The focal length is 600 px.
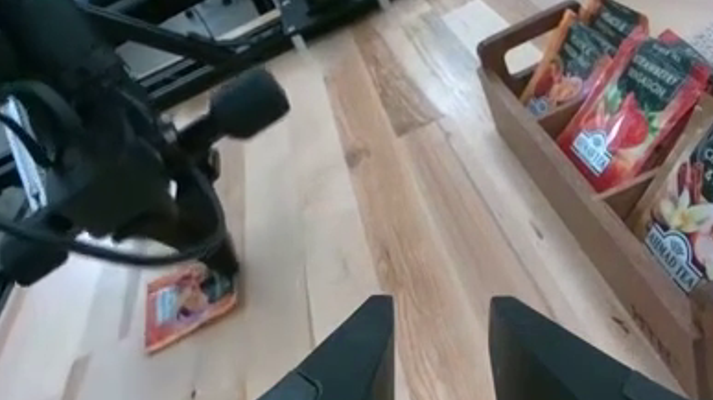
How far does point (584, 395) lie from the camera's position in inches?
2.64

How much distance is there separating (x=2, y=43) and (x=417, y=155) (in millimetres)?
256

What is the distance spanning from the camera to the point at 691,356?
0.672 feet

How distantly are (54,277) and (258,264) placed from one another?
0.726 ft

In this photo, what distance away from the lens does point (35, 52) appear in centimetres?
30.5

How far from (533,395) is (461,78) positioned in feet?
1.424

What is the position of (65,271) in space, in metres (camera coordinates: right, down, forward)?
(-0.247, 0.062, 0.519)

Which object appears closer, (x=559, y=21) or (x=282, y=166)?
(x=559, y=21)

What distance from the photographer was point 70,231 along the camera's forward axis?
0.346 metres

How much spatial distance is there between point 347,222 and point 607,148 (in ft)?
0.592

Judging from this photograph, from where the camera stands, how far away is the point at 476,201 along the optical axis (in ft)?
1.201

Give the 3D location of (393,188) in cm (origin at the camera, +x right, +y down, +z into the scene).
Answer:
(2.6, -0.7, 41.3)

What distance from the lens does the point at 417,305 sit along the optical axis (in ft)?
1.053

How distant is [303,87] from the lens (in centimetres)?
60.8

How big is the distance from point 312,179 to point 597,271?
240mm

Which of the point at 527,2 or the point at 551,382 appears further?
the point at 527,2

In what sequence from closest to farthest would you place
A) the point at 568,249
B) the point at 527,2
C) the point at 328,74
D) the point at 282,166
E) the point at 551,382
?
the point at 551,382 < the point at 568,249 < the point at 282,166 < the point at 527,2 < the point at 328,74

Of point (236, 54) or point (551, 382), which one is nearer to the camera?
point (551, 382)

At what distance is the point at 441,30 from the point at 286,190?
0.762 ft

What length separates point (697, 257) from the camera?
8.69 inches

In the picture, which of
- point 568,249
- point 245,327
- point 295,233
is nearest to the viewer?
point 568,249

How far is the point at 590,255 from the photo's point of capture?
29.0cm

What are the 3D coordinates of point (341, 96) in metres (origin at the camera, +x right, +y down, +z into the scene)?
(-0.013, -0.095, 0.556)
